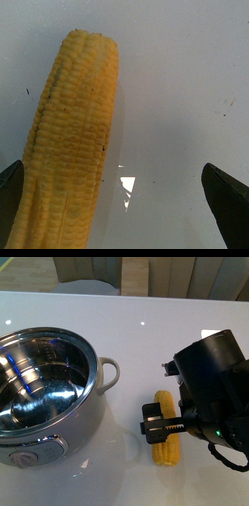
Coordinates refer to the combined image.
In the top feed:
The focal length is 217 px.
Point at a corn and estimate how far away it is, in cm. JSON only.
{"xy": [70, 145], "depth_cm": 11.8}
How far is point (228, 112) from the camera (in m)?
0.171
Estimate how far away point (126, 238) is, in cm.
16.5
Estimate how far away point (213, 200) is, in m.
0.092
